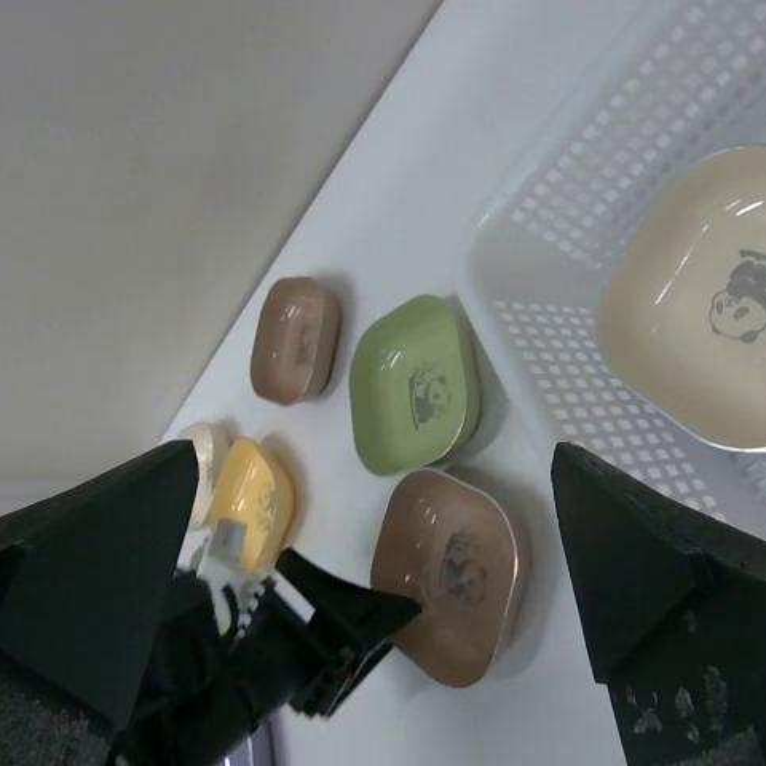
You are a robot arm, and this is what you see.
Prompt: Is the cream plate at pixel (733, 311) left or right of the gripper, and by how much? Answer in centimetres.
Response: Right: 19.7 centimetres

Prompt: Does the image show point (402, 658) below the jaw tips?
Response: Yes

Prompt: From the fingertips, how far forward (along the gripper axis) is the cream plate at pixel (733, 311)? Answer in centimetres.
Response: 17.8 centimetres

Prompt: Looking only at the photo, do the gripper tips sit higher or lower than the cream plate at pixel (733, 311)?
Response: Lower

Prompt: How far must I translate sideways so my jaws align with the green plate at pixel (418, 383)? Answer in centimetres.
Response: Right: 2.5 centimetres

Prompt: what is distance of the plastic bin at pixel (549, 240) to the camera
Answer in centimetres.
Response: 39.8 centimetres

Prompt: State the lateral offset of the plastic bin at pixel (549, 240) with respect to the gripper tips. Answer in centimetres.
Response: Right: 10.2 centimetres

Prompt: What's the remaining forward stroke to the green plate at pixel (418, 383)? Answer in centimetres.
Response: 27.9 centimetres

